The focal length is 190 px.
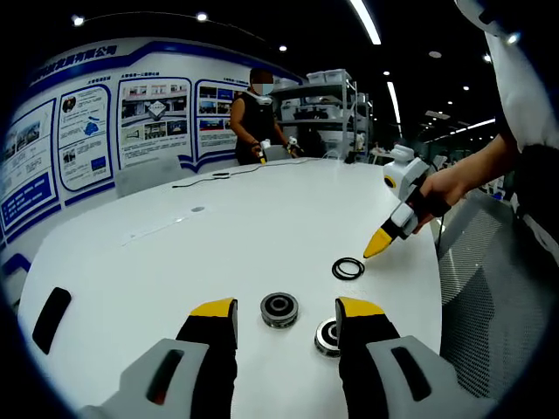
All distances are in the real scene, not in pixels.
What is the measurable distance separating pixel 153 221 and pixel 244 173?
2.202ft

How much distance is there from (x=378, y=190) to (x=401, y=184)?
46.2 cm

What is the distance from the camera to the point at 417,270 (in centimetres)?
24.2

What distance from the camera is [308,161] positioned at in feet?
5.008

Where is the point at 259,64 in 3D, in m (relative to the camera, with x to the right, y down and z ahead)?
(-0.387, -2.442, 2.250)

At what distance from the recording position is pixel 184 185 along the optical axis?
802mm

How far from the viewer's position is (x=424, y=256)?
0.894 feet

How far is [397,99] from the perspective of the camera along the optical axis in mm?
3923

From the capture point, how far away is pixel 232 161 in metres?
2.596

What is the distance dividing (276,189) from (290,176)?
24.5cm

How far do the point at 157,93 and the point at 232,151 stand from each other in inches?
55.09

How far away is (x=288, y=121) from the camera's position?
2.462m

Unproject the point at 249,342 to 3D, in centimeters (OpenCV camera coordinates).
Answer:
(-3.5, 13.2, 15.6)

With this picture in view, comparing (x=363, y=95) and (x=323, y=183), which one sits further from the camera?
(x=363, y=95)

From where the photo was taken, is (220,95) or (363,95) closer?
(220,95)

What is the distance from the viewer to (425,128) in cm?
426.1
